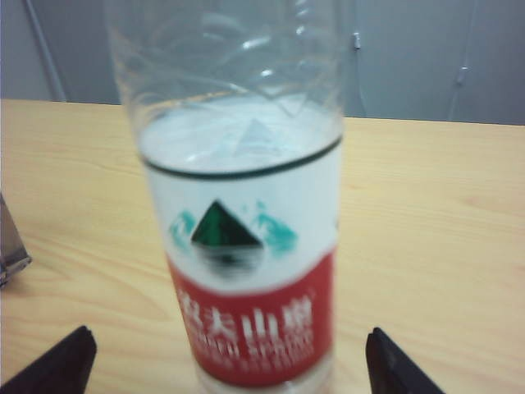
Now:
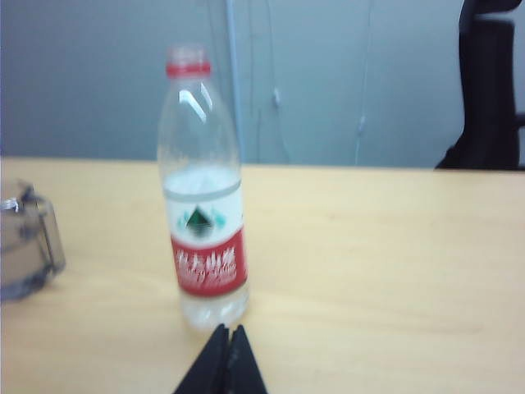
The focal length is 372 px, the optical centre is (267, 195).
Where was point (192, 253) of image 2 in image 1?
[207, 303]
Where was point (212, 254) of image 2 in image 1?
[255, 313]
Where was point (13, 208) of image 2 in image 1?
out of view
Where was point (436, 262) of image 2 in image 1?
out of view
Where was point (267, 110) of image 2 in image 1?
[344, 53]
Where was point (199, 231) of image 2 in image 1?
[226, 257]
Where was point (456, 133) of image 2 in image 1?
out of view
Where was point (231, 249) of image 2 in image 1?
[304, 300]
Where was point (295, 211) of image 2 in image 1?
[402, 187]
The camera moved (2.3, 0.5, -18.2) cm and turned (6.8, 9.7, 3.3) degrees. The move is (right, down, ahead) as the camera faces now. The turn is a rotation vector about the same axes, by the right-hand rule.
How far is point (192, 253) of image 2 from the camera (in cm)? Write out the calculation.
In image 1: (207, 303)
Lens distortion: small
Without the rotation = (207, 303) rotated by (-6.8, -9.7, -3.3) degrees = (144, 364)
Shift in y = 364 − 253 = 111 px
Pixels from centre = 364 − 195 = 169 px
Depth = (focal length × move down − pixels from centre × move ahead) / shift = (372 × 0.5 − 169 × (-18.2)) / 111 = (186 − (-3075.8)) / 111 = 3261.8 / 111 = 29.4 cm
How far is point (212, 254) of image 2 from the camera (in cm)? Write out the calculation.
In image 1: (255, 313)
Lens distortion: small
Without the rotation = (255, 313) rotated by (-6.8, -9.7, -3.3) degrees = (198, 369)
Shift in y = 369 − 254 = 115 px
Pixels from centre = 369 − 195 = 174 px
Depth = (focal length × move down − pixels from centre × move ahead) / shift = (372 × 0.5 − 174 × (-18.2)) / 115 = (186 − (-3166.8)) / 115 = 3352.8 / 115 = 29.2 cm
